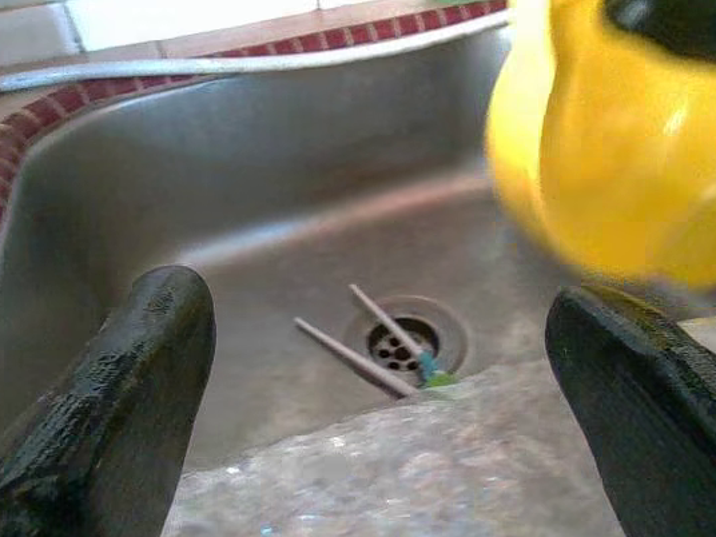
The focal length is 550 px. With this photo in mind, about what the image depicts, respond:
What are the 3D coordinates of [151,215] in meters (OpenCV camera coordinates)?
(-0.149, -0.038, 0.384)

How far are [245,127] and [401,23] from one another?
0.463 ft

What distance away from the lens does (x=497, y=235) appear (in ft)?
1.457

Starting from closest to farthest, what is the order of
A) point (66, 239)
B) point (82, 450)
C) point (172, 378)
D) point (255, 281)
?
point (82, 450) < point (172, 378) < point (66, 239) < point (255, 281)

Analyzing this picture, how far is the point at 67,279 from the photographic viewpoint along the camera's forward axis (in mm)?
298

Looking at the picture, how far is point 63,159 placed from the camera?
1.071 ft

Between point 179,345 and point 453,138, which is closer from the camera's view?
point 179,345

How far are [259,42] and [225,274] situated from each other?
0.175 meters

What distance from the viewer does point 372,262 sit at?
430mm

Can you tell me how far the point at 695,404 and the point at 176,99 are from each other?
14.13 inches

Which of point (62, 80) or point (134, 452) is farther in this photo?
point (62, 80)

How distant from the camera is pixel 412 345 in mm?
360

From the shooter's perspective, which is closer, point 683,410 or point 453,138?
point 683,410

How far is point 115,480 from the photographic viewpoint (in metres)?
0.062

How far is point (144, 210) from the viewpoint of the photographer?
14.94 inches

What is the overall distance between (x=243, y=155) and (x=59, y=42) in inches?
6.22

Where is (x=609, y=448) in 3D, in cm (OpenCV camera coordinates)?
(3.9, 2.8, 8.2)

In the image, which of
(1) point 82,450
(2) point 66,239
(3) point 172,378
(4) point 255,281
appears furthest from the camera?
(4) point 255,281

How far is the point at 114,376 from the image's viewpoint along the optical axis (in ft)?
0.220

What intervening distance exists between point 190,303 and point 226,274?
0.338m

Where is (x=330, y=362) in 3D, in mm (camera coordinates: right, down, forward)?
(-19, 63, 358)

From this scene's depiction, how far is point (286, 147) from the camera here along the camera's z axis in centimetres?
40.6

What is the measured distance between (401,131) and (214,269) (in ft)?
0.606
